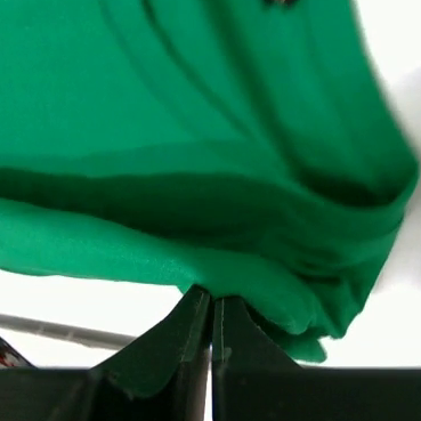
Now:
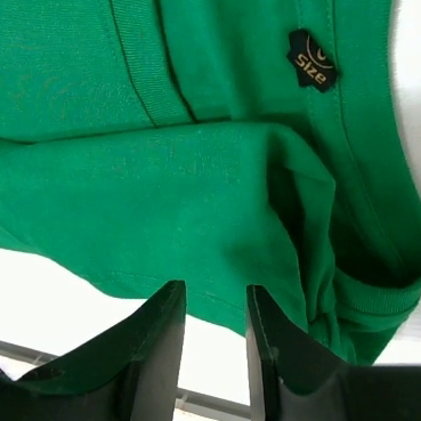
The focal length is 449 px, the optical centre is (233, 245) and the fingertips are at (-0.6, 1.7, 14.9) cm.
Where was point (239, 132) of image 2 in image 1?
[212, 60]
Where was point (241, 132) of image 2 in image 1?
[214, 60]
